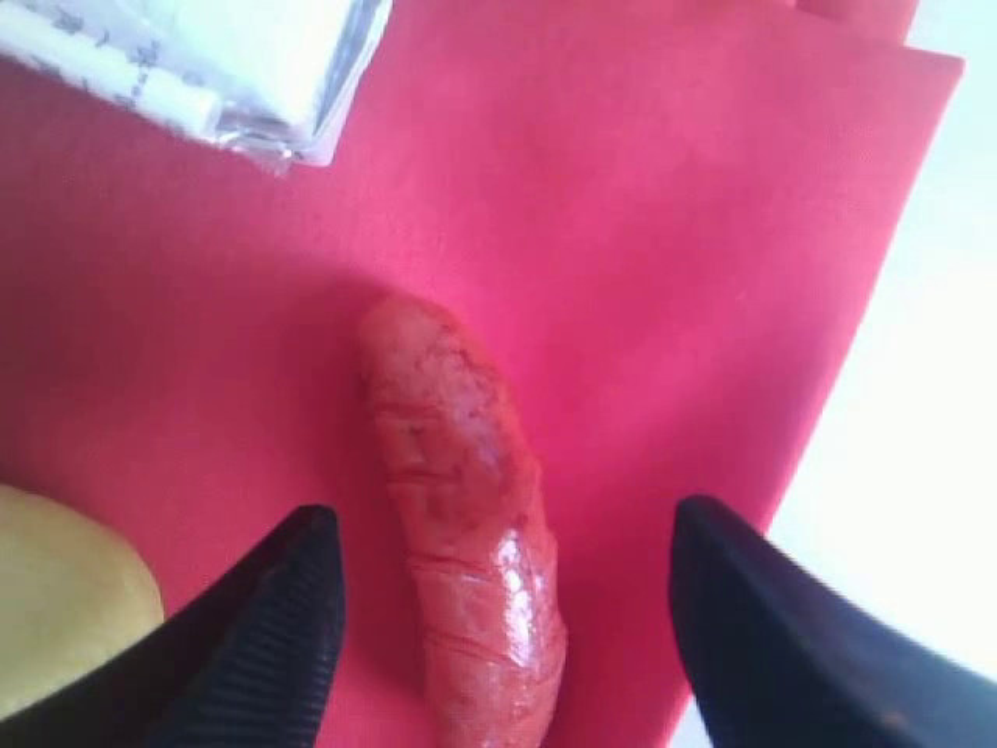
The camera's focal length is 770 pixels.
**Question:** sideways offset the sausage vs gripper
In centimeters, please.
**Answer:** 0.7 centimetres to the left.

**Question:** From the tips of the fingers, how far forward along the approach axis is the sausage? In centimeters, please.
**Answer:** 1.8 centimetres.

